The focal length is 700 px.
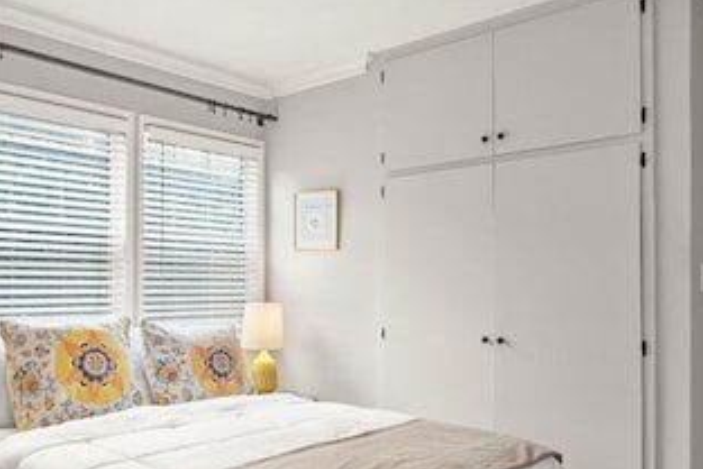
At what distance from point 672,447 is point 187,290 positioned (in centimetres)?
266

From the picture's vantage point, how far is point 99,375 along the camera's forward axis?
2947mm

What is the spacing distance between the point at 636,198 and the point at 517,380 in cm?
100

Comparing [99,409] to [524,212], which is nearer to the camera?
[99,409]

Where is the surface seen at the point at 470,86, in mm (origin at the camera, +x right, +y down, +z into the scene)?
(587, -749, 3785)

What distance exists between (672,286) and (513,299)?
69 centimetres

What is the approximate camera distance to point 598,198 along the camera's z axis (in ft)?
11.1

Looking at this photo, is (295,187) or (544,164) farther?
(295,187)

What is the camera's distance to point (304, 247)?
455 cm

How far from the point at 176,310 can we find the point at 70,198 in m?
0.95

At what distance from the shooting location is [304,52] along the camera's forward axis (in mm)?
4192

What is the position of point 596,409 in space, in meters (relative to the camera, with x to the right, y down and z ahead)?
(1.09, 0.80, 3.30)

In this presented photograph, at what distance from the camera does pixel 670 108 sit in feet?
10.7

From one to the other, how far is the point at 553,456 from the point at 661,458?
35.5 inches

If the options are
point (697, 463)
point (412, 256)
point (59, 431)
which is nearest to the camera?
point (59, 431)

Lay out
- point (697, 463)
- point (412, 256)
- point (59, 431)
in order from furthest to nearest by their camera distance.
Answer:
point (412, 256), point (697, 463), point (59, 431)

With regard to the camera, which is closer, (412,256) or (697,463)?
(697,463)

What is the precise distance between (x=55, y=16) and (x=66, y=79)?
31cm

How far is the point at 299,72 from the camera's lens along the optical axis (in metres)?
4.55

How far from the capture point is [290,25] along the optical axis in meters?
3.76

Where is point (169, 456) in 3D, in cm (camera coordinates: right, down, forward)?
(-59, 72, 218)

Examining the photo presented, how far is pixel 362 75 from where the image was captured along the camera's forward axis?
436cm

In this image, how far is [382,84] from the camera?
164 inches
